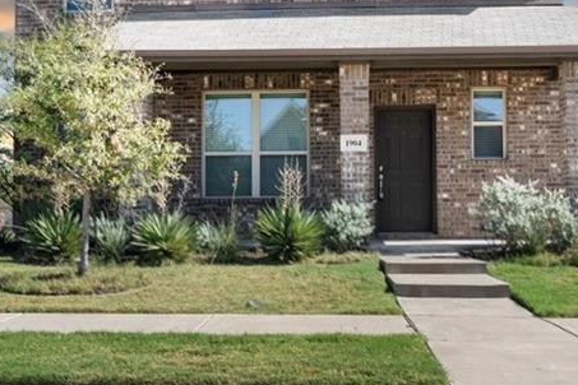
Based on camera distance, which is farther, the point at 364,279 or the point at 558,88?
the point at 558,88

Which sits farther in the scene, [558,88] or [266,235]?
[558,88]

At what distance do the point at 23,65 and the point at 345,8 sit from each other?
6.41 metres

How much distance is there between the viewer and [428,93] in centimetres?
1620

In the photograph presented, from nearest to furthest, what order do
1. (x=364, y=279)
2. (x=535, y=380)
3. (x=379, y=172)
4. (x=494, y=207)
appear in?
(x=535, y=380) → (x=364, y=279) → (x=494, y=207) → (x=379, y=172)

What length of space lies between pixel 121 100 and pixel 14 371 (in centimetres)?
528

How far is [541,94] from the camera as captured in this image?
16118 millimetres

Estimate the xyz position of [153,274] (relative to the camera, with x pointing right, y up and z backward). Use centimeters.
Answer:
(-184, -112, -1191)

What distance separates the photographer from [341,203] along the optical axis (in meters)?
14.1

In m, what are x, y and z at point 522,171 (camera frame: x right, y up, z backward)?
(4.31, 0.39, -16.07)

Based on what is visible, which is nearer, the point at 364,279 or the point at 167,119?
the point at 364,279

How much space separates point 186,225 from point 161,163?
7.39 feet

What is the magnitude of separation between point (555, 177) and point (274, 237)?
5.91 m

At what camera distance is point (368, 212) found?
14.3m

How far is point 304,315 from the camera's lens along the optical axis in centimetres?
945

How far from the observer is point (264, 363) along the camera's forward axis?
266 inches

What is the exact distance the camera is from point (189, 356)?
7.06 meters

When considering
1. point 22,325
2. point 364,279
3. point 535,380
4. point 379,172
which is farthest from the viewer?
point 379,172

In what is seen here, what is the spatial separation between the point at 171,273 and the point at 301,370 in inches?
228

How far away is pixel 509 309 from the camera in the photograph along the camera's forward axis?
33.1ft

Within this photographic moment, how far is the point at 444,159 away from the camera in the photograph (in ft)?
52.9

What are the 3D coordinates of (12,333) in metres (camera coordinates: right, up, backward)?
(-2.60, -1.32, -8.25)

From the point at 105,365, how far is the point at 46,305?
3591 mm
